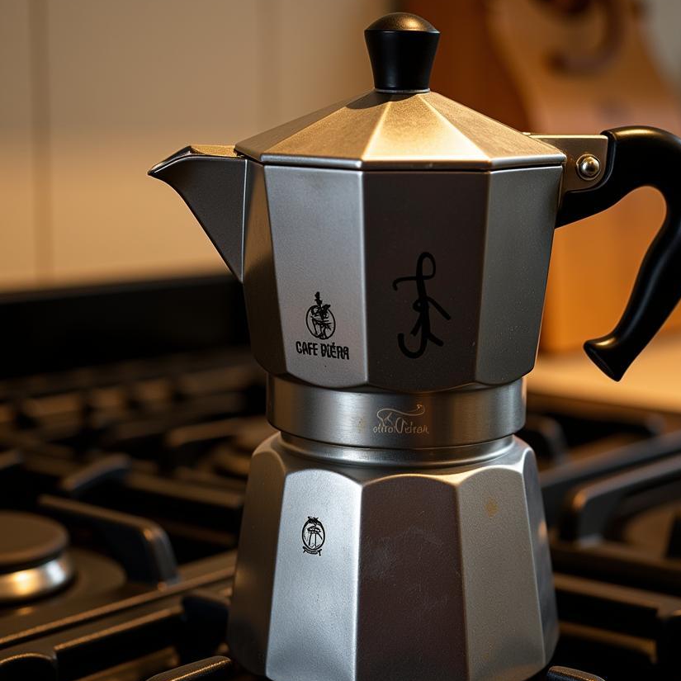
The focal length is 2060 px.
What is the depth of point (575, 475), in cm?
82.4
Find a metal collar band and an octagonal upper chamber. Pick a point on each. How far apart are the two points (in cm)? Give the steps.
Metal collar band: at (396, 415), depth ≈ 54.2 cm
Octagonal upper chamber: at (384, 230), depth ≈ 52.3 cm
Difference in the image plane ≈ 4.7 cm
Depth difference = 54.2 - 52.3 = 1.9 cm
Distance = sqrt(difference in the image plane^2 + depth difference^2) = sqrt(4.7^2 + 1.9^2) = 5.1 cm
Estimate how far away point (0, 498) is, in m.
0.831
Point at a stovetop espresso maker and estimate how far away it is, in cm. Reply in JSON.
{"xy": [413, 369], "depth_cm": 53.6}
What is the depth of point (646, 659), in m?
0.662
